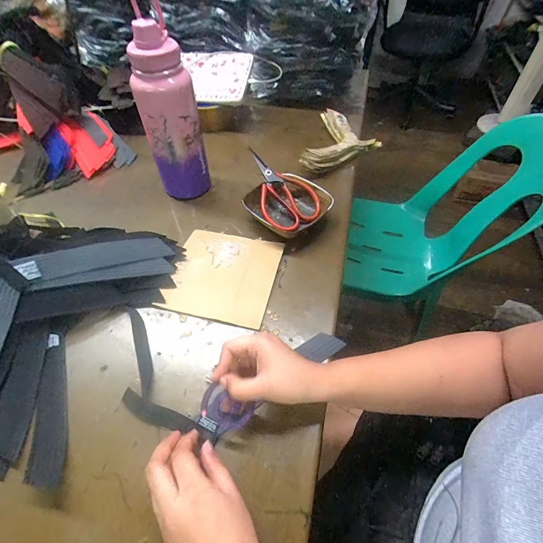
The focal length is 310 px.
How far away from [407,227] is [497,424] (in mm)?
842

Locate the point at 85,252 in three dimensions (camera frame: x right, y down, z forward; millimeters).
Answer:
(-251, -25, 415)

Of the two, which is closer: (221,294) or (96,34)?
(221,294)

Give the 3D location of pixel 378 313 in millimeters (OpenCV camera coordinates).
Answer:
(435, 172, 1246)

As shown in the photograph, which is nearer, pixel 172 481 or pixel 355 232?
pixel 172 481

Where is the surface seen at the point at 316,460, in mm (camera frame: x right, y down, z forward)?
(46, 194, 314)

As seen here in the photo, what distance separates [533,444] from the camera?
18.3cm

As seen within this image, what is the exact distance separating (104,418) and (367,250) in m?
0.800

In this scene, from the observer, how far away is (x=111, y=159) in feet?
2.192

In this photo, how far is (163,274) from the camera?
458 mm

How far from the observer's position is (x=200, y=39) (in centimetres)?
83.4

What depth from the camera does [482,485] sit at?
0.634 feet

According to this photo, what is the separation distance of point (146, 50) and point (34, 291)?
35.5 centimetres

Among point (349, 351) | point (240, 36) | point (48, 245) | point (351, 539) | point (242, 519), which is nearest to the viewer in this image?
point (242, 519)

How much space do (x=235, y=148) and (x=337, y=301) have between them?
1.721 feet

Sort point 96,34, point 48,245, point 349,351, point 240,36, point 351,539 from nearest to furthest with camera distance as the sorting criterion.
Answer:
1. point 351,539
2. point 48,245
3. point 240,36
4. point 96,34
5. point 349,351

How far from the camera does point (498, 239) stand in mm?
753

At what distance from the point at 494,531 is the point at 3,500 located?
415 mm

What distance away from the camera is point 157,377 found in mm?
368

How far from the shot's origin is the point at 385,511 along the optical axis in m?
0.344

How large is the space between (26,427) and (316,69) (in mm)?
881

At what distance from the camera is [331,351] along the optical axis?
38.9cm

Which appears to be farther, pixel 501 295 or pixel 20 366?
pixel 501 295
